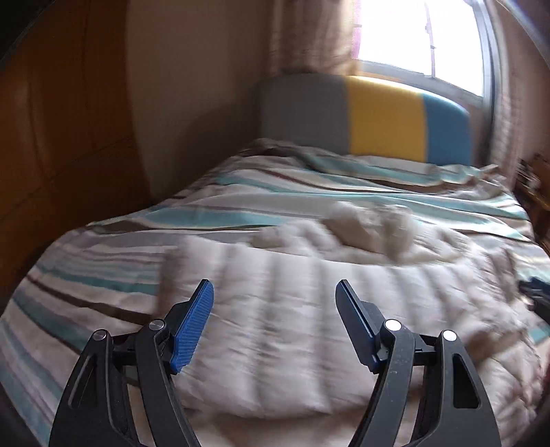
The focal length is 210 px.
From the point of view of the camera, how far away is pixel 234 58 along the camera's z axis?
91.7 cm

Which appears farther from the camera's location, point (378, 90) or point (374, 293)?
point (378, 90)

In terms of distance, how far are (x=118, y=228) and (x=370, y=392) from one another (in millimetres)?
611

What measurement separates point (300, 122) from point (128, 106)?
1.31 m

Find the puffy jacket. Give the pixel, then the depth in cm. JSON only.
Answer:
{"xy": [309, 309], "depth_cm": 21.0}

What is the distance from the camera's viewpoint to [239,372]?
0.16 m

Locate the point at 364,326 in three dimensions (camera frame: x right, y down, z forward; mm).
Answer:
(36, 38, 75)

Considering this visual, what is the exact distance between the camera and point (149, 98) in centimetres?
109.2

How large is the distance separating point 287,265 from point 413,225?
0.781 ft

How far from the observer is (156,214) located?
0.52 metres

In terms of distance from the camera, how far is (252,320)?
204mm

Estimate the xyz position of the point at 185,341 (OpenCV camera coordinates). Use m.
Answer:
(-0.037, 0.044, 0.072)

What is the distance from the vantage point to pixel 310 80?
76.7 cm

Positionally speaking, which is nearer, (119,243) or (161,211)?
(119,243)

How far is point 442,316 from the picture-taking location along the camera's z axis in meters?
0.17

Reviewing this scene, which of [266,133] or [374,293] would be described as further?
[266,133]

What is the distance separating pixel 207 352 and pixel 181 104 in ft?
4.75

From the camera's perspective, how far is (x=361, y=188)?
2.230 ft
